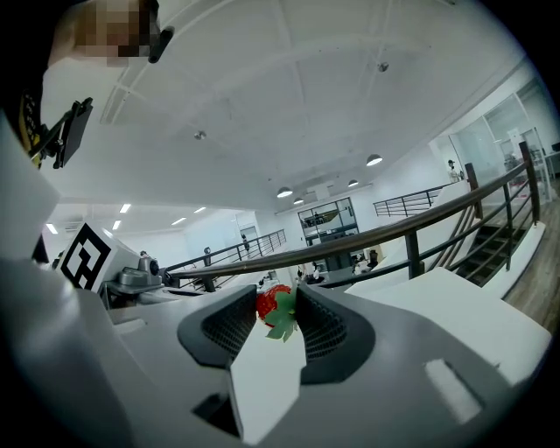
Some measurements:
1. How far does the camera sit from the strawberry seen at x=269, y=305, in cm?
11.8 centimetres
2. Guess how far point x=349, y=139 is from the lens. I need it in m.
3.916 metres
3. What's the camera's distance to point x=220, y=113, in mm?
2002 millimetres
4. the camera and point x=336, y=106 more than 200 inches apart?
no
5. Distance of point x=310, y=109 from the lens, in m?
2.581 metres
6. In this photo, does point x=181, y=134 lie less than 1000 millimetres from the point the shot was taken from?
no
